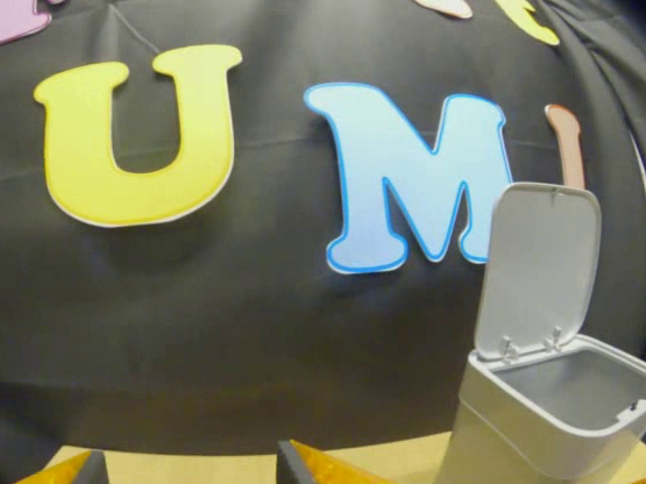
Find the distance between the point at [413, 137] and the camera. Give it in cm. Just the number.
62.9

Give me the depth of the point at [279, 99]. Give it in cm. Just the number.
60.5

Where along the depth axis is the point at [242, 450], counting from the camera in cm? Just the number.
57.1

